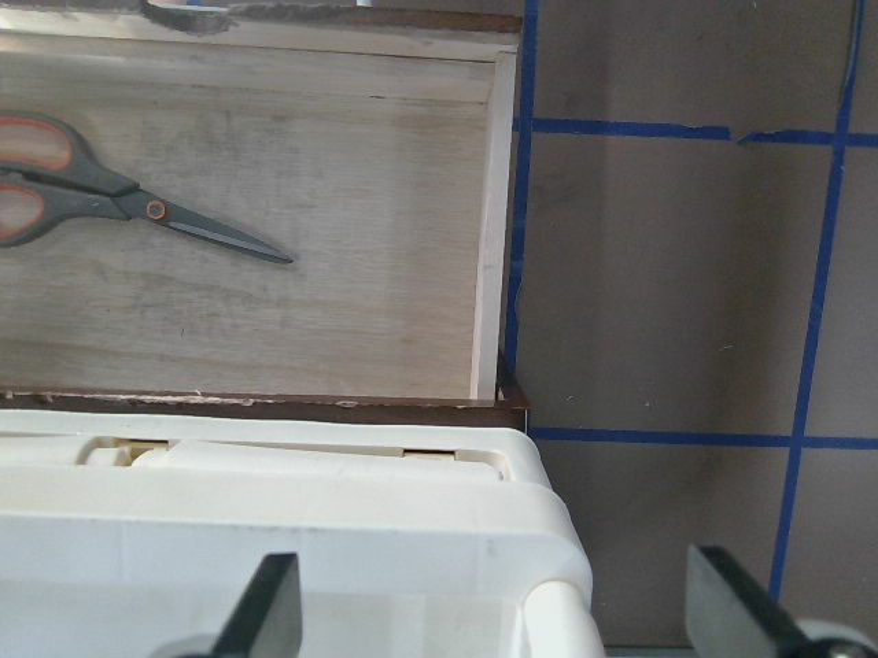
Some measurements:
Query: How far is the small scissors displaced sideways from the gripper fingers? (Unit: centimetres) Tell me briefly.
Result: My estimate is 22.9 centimetres to the left.
Query: From the tips of the fingers, how far forward along the approach axis is the small scissors? (Unit: centimetres) Tell me briefly.
Result: Something like 20.2 centimetres.
Query: Where does the small scissors lie vertically with respect to the gripper's line of approach, according to the wrist camera? (Unit: centimetres) Tell me briefly.
Result: 12.0 centimetres up in the wrist view.
